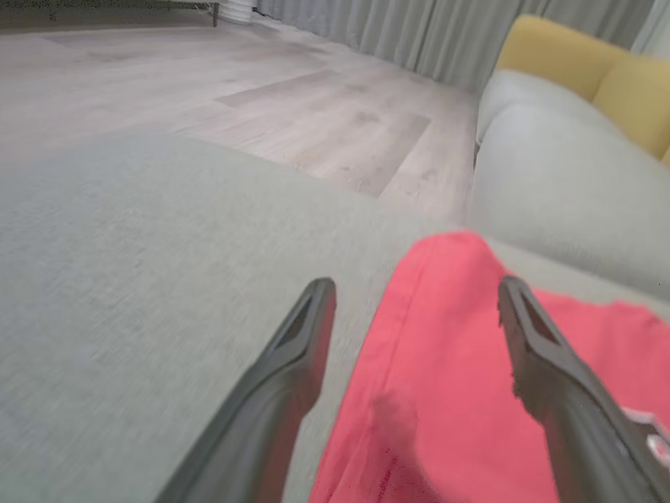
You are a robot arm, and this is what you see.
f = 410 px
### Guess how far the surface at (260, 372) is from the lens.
8.0 centimetres

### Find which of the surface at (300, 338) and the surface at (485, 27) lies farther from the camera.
The surface at (485, 27)

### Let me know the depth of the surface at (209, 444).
6.7 centimetres

